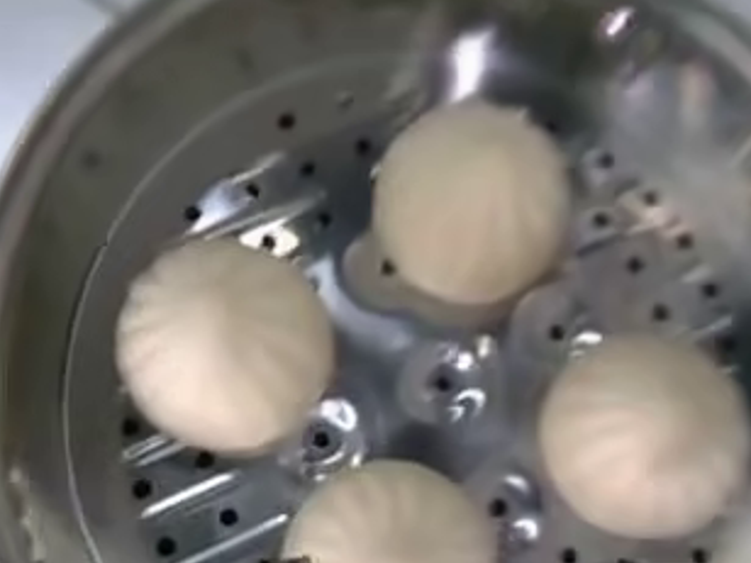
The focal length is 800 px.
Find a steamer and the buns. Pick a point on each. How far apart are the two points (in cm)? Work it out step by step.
Steamer: pixel (6, 276), depth ~ 24.3 cm
Buns: pixel (469, 201), depth ~ 27.6 cm
Difference across the image ~ 14.6 cm
Depth difference = 27.6 - 24.3 = 3.3 cm
Distance = sqrt(difference across the image**2 + depth difference**2) = sqrt(14.6**2 + 3.3**2) = 15.0 cm
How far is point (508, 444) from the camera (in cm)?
30.6
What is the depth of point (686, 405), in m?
0.27
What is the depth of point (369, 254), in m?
0.32
